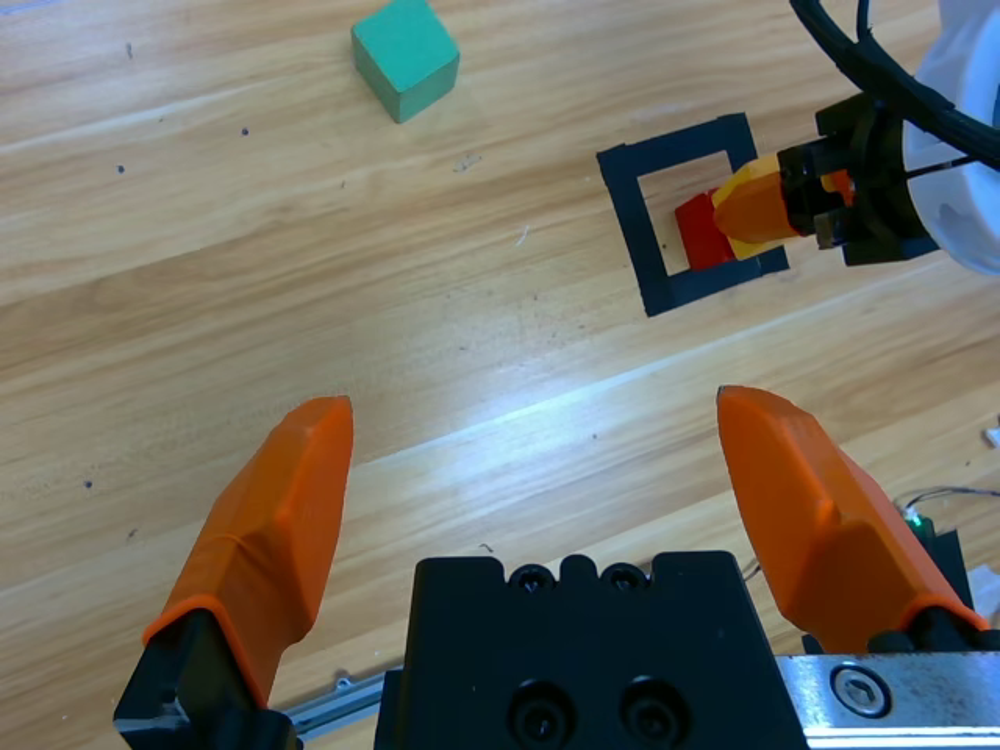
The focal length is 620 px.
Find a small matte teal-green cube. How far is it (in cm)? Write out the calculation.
Position in the image: (403, 47)
Opposite edges: (367, 81), (445, 29)
Size in pixels = √((445 − 367)² + (81 − 29)²) = 94 px
Actual size ≈ 5.0 cm
Depth = focal length × actual size / size in pixels = 620 × 5.0 / 94 = 33.0 cm
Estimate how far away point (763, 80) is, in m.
0.384
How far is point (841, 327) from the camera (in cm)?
39.5
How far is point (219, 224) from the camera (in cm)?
33.1
